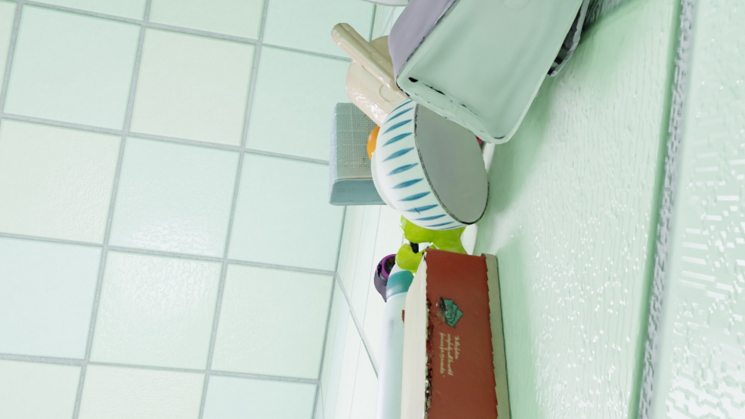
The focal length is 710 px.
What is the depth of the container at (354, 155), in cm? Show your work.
Opposite edges: (352, 103), (352, 205)
Physical size ≈ 13.0 cm
Apparent size = 205 − 103 = 102 px
Distance from the camera = focal length × physical size ÷ apparent size = 710 × 13.0 ÷ 102 = 90.5 cm
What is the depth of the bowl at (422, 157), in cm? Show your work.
Opposite edges: (427, 108), (427, 229)
Physical size ≈ 10.1 cm
Apparent size = 229 − 108 = 121 px
Distance from the camera = focal length × physical size ÷ apparent size = 710 × 10.1 ÷ 121 = 59.3 cm
